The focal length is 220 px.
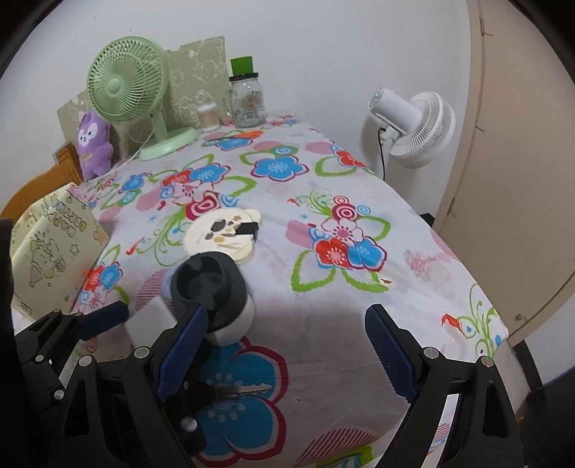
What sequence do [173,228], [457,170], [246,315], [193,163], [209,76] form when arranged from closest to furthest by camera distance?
[246,315]
[173,228]
[193,163]
[209,76]
[457,170]

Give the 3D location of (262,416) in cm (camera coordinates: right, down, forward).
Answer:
(-1.3, 10.0, 10.2)

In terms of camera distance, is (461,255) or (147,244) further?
(461,255)

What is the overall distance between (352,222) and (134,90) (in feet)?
1.545

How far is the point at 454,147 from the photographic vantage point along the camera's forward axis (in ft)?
2.626

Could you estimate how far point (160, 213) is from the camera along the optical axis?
253mm

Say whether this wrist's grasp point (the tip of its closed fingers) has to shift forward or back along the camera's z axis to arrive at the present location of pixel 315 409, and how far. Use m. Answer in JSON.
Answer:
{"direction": "back", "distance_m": 0.026}

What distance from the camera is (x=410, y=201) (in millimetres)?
1026

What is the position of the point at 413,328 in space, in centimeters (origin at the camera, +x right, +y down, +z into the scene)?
(8.9, 5.7, 12.8)

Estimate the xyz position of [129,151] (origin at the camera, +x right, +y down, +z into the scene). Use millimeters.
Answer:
(-495, -300, 526)

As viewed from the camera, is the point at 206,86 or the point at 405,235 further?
the point at 206,86

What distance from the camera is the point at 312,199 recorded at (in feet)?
0.794

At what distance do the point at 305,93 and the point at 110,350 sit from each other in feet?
2.454

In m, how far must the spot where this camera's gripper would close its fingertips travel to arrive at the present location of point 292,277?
0.045

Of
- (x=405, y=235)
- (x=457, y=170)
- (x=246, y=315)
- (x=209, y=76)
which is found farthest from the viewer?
(x=457, y=170)

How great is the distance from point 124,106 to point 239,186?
348 mm

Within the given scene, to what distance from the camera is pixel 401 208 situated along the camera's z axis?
22.4 cm

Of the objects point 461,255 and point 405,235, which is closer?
point 405,235

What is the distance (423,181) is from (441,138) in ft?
1.897

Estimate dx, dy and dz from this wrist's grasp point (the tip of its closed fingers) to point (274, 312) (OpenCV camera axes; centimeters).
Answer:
(-0.9, 1.0, 2.3)

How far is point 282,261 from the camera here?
0.184 m

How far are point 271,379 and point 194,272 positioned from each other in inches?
3.51

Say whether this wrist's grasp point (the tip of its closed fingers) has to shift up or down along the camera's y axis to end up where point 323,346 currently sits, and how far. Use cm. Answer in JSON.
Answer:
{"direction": "down", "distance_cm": 2.8}

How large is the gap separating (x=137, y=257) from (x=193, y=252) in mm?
77

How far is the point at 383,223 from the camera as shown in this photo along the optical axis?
20.8 cm

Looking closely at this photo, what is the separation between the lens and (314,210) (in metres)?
0.228

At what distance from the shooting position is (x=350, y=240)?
19.6 centimetres
